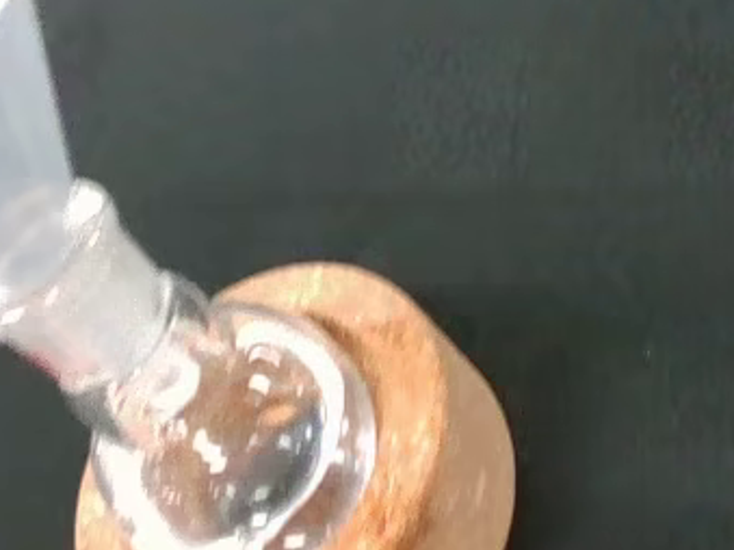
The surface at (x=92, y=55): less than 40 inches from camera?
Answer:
yes
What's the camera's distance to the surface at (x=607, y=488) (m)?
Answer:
0.233 metres.
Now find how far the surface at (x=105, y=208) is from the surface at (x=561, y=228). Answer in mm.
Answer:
It's about 109 millimetres.
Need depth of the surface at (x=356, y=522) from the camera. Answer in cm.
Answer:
I'd say 21.8 centimetres.
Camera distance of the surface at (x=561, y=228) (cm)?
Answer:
About 27.1 centimetres.
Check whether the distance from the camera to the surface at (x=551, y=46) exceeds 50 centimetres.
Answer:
no
